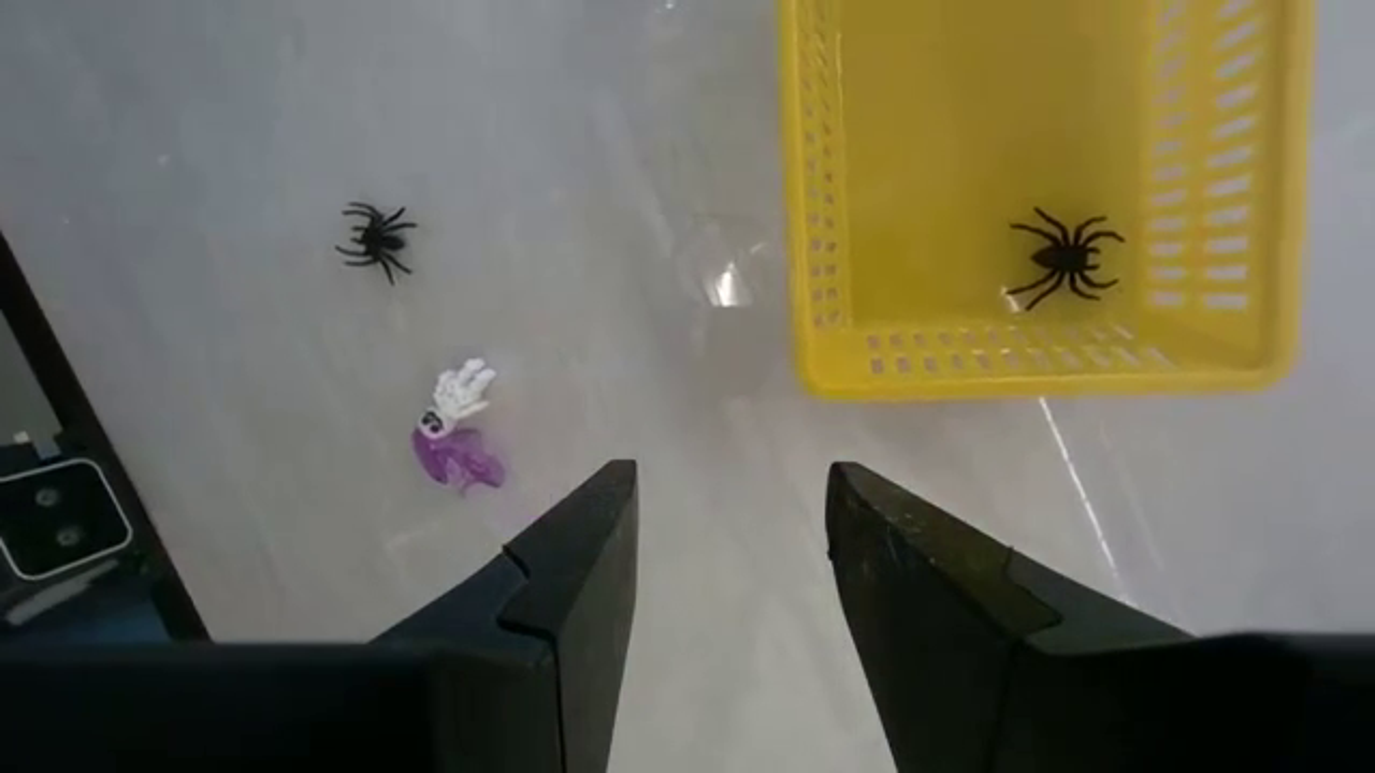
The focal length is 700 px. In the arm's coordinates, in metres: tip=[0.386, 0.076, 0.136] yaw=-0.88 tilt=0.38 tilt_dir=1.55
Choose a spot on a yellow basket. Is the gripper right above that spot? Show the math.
Yellow basket: pixel (980, 108)
Spot straight below the gripper: (831, 394)
Offset right in the image ≈ 0.043 m
Offset up in the image ≈ 0.089 m
Image right, in the arm's axes = (cos(yaw), sin(yaw)) = (cos(-0.88), sin(-0.88)) = (0.637, -0.771)
Image up, in the arm's axes = (-sin(yaw), cos(yaw)) = (0.771, 0.637)
Move = offset right × image right + offset up × image up = 0.043 × (0.637, -0.771) + 0.089 × (0.771, 0.637) = (0.096, 0.024) m
Target = tip + move = (0.386, 0.076) + (0.096, 0.024) = (0.482, 0.100) m
Length of the move = √(0.096² + 0.024²) = 0.099 m
Lined up (within 0.02 m)? 0.099 ≥ 0.02, so no
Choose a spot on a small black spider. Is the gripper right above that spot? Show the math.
Small black spider: pixel (1066, 254)
Spot straight below the gripper: (831, 394)
Offset right in the image ≈ 0.070 m
Offset up in the image ≈ 0.045 m
Image right, in the arm's axes = (cos(yaw), sin(yaw)) = (cos(-0.88), sin(-0.88)) = (0.637, -0.771)
Image up, in the arm's axes = (-sin(yaw), cos(yaw)) = (0.771, 0.637)
Move = offset right × image right + offset up × image up = 0.070 × (0.637, -0.771) + 0.045 × (0.771, 0.637) = (0.079, -0.025) m
Target = tip + move = (0.386, 0.076) + (0.079, -0.025) = (0.465, 0.051) m
Length of the move = √(0.079² + (-0.025)²) = 0.083 m
Lined up (within 0.02 m)? 0.083 ≥ 0.02, so no
